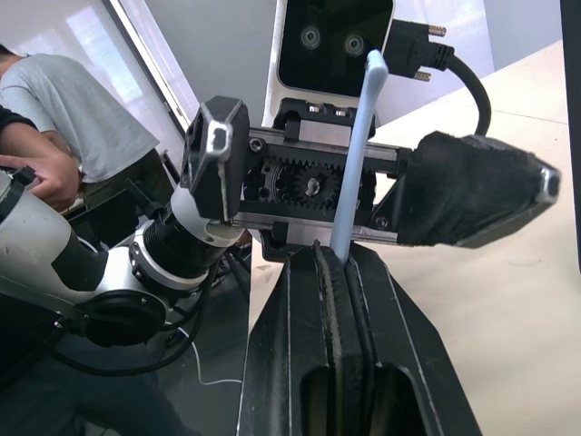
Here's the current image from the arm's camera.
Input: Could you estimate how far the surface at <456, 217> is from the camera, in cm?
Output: 8.6 cm
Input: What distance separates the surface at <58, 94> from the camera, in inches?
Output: 39.9 in
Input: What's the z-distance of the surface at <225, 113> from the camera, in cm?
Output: 9.7 cm
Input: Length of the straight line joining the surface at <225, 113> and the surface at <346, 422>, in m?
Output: 0.077 m
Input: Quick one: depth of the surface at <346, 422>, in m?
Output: 0.061 m
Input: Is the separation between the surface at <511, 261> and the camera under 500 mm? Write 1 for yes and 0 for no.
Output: 1
